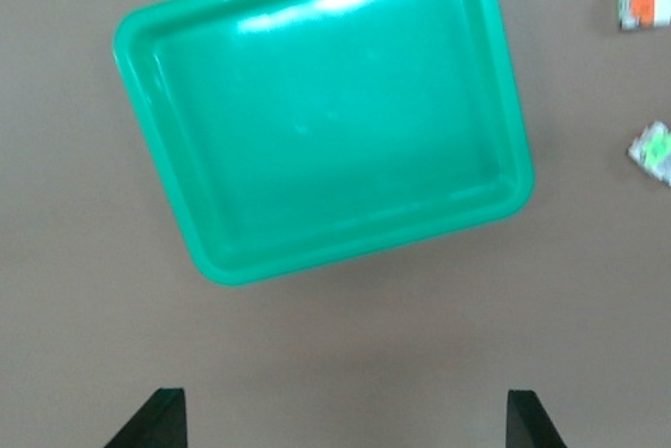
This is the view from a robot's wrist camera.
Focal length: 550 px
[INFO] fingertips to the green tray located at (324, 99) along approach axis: 0.353 m
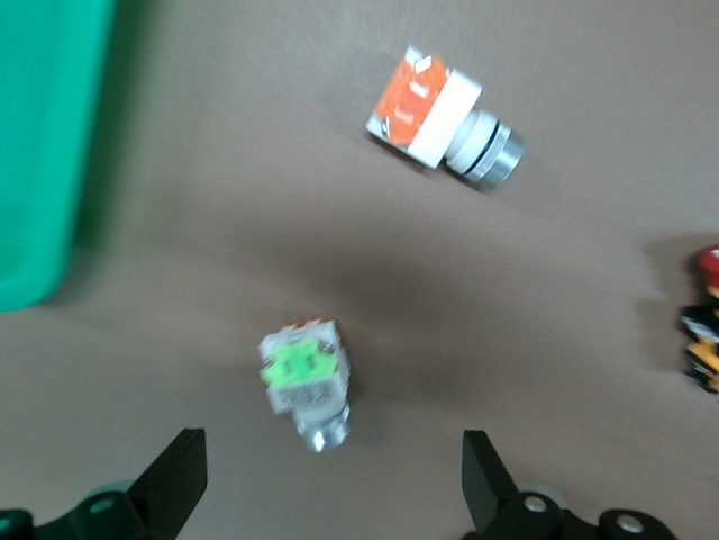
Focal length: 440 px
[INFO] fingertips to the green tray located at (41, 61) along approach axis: 0.041 m
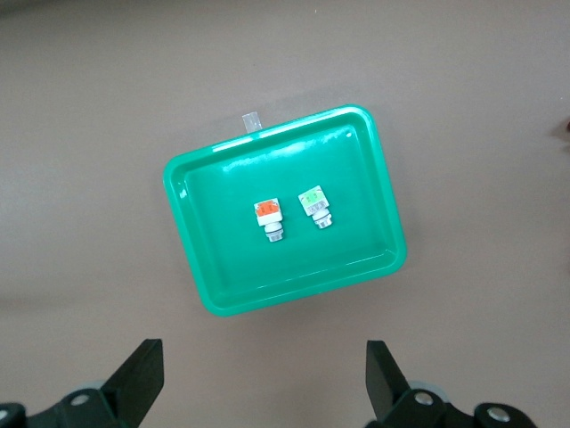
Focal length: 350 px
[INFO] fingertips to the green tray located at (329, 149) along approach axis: 0.386 m
